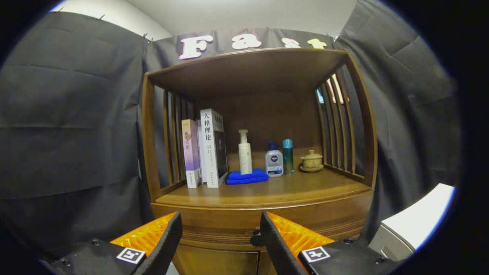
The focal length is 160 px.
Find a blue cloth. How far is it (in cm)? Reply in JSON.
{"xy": [258, 175], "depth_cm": 50.0}
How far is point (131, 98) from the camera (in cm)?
92.4
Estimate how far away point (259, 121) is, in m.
0.654
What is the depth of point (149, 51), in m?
1.003
